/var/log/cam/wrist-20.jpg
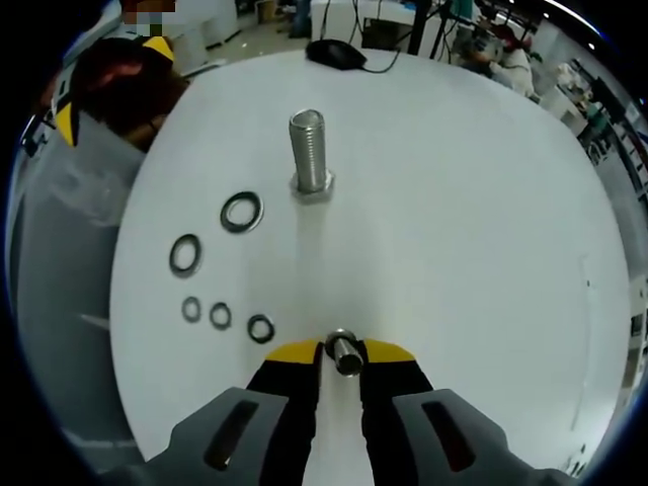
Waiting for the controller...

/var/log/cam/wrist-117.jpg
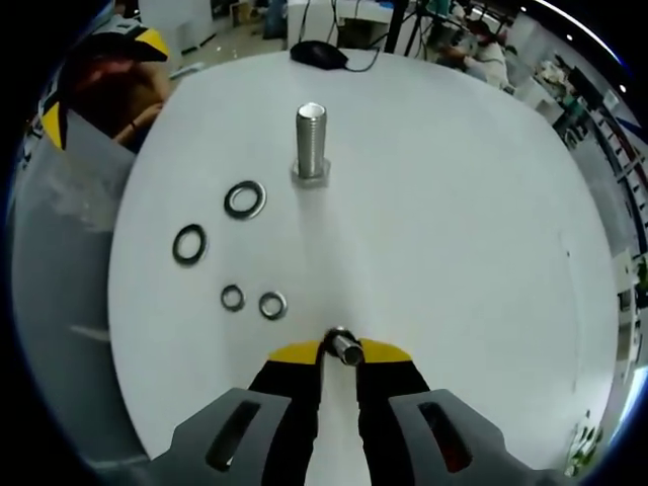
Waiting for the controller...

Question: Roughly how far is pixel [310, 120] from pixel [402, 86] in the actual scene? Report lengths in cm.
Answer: 25.2 cm or so.

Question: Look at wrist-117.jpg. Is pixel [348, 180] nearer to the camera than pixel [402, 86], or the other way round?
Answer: Pixel [348, 180] sits closer.

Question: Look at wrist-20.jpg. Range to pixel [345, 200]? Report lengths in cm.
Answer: Maybe 15.7 cm.

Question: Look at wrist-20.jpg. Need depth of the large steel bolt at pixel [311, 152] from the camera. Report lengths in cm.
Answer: I'd say 11.3 cm.

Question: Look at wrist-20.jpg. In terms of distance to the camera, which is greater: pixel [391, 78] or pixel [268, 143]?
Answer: It would be pixel [391, 78].

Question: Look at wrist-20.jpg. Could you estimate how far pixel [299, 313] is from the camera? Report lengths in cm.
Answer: Somewhere near 13.0 cm.

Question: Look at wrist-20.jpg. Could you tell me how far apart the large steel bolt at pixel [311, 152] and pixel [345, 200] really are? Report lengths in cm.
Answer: That's roughly 5.2 cm.

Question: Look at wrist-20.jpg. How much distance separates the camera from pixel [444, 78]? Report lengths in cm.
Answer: That's 25.0 cm.

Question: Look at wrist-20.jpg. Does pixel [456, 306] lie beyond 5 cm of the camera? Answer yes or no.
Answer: Yes.

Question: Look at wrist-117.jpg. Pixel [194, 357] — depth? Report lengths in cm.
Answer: It's roughly 11.7 cm from the lens.

